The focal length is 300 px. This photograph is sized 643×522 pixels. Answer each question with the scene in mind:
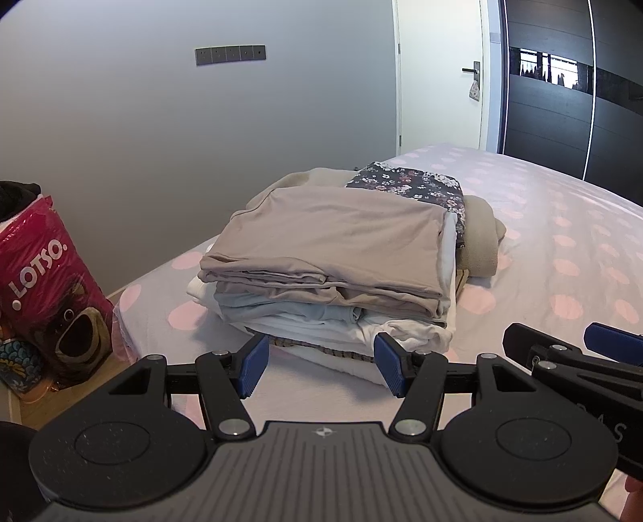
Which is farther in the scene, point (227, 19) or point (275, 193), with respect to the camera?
point (227, 19)

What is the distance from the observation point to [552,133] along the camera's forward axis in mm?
1794

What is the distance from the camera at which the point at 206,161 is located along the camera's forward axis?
133.3cm

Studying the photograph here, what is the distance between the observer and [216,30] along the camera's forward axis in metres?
1.040

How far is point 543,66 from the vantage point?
149.7cm

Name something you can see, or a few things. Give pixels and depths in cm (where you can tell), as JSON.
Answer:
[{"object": "white door", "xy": [442, 80], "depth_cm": 188.8}, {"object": "dark wardrobe", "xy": [563, 100]}, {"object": "red LOTSO bag", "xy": [48, 289]}, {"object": "beige garment", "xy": [480, 237], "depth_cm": 46.9}]

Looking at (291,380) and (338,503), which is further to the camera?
(291,380)

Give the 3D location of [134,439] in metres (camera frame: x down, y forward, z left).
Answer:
(0.037, 0.048, 0.041)

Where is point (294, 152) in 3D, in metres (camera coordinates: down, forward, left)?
(-0.690, 1.707, 0.183)

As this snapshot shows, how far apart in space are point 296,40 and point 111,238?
1.449 meters

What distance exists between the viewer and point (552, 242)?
0.578 meters

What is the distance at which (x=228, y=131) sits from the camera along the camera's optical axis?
53.15 inches

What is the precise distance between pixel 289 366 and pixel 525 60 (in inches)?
107.25

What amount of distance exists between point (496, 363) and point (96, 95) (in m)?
1.414

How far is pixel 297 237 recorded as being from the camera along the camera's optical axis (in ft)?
1.144

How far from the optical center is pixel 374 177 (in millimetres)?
606

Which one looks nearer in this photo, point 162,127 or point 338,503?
point 338,503

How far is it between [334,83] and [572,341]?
1.911 metres
